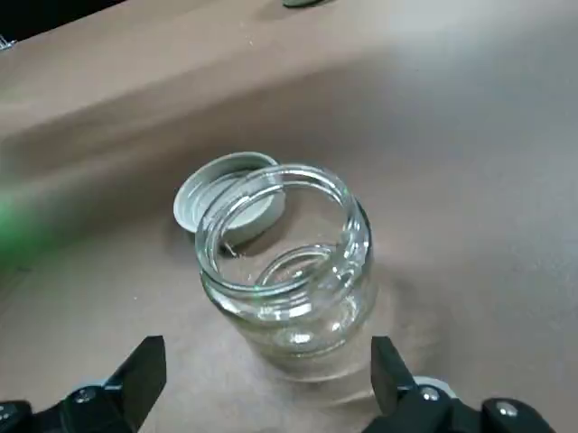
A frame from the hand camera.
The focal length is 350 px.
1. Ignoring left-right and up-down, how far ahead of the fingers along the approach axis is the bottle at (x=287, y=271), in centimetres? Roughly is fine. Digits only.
7
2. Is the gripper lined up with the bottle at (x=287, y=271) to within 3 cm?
yes
